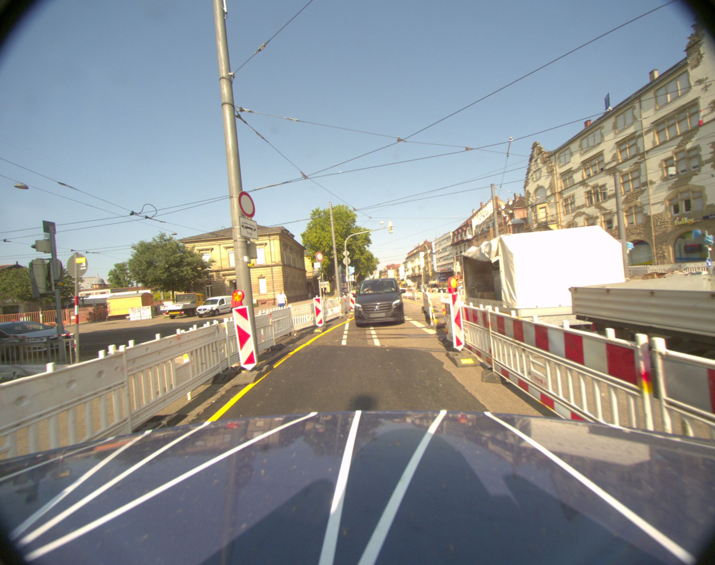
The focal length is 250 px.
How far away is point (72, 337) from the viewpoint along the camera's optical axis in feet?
20.3

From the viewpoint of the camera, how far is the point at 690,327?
7.75 ft

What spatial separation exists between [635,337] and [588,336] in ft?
2.05

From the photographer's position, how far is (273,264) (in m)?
33.4

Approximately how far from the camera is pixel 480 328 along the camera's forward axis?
4103 millimetres

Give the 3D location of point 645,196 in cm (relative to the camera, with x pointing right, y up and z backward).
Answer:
(2964, 916, -2592)

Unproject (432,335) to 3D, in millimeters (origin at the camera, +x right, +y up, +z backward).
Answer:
(2293, -1556, -7768)

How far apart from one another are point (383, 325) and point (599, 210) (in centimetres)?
3693

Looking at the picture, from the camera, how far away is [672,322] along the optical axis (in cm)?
250

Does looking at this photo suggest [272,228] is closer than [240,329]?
No

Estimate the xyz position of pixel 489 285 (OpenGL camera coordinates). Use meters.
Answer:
(4.56, 0.00, -8.75)

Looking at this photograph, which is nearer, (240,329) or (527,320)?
(240,329)

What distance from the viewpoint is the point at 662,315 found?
259cm

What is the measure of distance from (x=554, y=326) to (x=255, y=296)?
109 feet

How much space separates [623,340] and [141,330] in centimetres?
2371

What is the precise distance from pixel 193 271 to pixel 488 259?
1197 inches

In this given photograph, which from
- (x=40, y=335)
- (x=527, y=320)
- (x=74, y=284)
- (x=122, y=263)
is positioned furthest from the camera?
(x=122, y=263)

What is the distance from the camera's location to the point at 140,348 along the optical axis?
10061 millimetres

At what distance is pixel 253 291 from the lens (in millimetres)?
33355

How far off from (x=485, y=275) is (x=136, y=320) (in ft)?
115

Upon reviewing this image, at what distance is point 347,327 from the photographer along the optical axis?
36.1 ft

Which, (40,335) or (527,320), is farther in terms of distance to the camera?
(40,335)

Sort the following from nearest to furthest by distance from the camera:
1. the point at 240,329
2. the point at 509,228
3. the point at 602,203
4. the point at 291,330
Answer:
1. the point at 240,329
2. the point at 291,330
3. the point at 602,203
4. the point at 509,228
